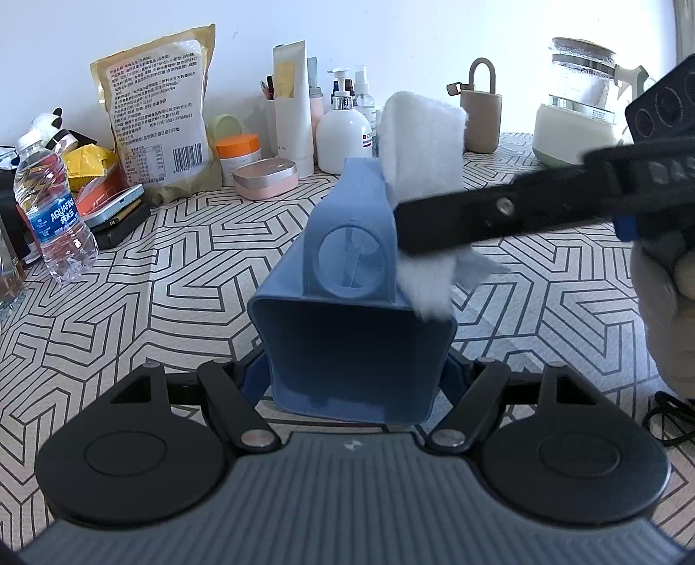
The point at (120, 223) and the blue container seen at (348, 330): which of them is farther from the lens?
The farther one is the point at (120, 223).
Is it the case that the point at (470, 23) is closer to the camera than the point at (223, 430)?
No.
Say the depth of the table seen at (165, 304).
Roughly 8 in from the viewpoint.
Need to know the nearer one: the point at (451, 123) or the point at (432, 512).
Should be the point at (432, 512).
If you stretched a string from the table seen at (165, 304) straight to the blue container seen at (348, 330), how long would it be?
The distance is about 7 in.
